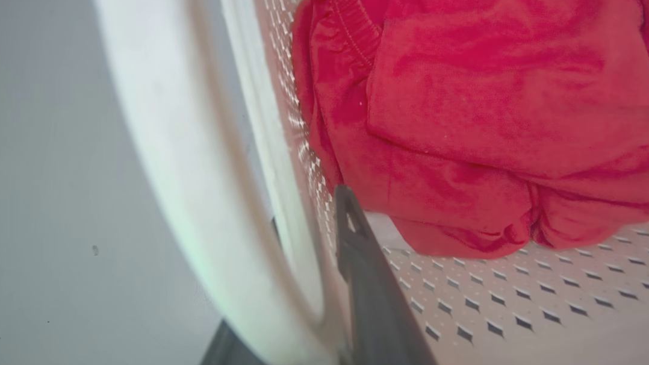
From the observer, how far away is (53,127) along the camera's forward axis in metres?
0.438

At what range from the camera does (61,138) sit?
0.434 meters

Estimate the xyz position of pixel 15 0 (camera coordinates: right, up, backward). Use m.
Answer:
(-0.516, 0.303, -0.453)

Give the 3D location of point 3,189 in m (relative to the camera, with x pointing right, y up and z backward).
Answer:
(-0.497, -0.011, -0.437)

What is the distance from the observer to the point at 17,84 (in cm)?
45.0

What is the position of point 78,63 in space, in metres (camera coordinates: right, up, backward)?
(-0.379, 0.183, -0.439)

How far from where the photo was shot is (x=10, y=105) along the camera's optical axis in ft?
1.474

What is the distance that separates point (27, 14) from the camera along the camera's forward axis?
1.478 feet

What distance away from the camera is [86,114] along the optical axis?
431mm

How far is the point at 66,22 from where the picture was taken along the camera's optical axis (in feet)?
1.455

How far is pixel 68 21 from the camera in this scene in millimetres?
443

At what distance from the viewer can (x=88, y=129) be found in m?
0.428
